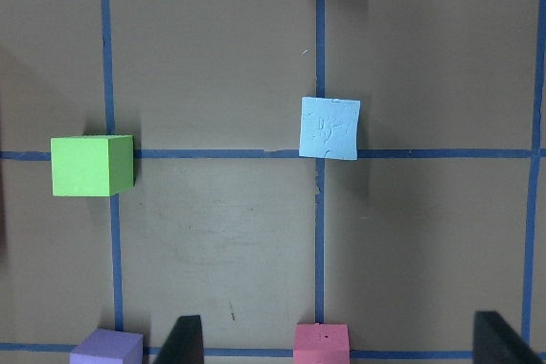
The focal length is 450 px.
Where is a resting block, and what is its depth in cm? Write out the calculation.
Pixel: (90, 166)
Endpoints: (92, 136), (92, 195)
Span in the image = 195 - 136 = 59 px
True span: about 6.0 cm
Distance = focal length * true span / span in the image = 450 * 6.0 / 59 = 45.8 cm
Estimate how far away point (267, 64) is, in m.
0.495
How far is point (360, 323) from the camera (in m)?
0.527
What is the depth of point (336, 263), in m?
0.520
